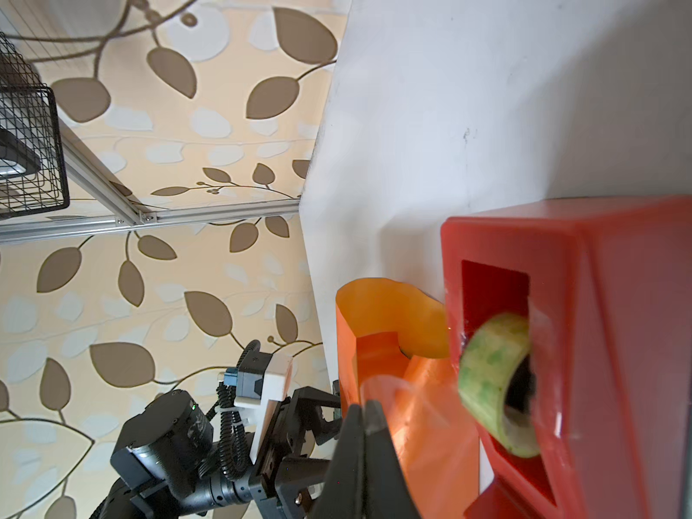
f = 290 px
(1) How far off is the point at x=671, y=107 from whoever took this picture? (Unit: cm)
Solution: 9cm.
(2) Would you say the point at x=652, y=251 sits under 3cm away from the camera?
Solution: No.
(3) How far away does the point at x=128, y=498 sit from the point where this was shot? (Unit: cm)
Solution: 30cm.
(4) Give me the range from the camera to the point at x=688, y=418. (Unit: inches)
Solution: 4in.
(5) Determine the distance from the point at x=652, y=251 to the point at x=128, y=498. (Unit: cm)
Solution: 44cm.
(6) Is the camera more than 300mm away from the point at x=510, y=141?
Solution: No.
